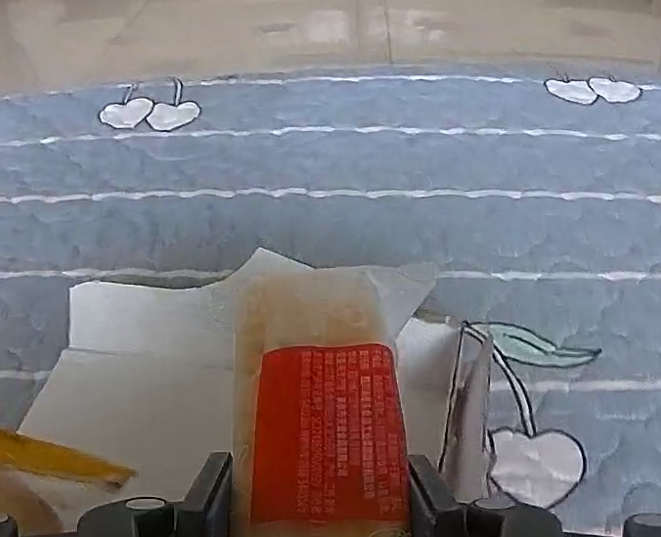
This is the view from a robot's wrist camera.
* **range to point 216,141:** 41.8 cm.
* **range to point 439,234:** 34.1 cm.
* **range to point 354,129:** 42.2 cm.
